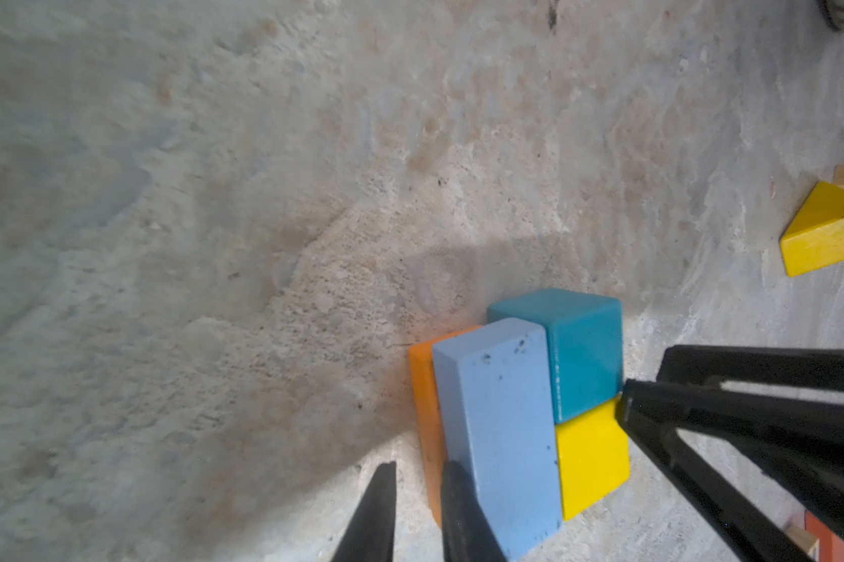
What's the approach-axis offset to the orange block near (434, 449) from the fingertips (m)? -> approx. 0.009 meters
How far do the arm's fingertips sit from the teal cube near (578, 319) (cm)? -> approx. 6.2 centimeters
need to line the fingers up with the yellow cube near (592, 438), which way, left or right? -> right
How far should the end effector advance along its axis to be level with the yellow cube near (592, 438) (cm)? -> approx. 1.2 centimeters
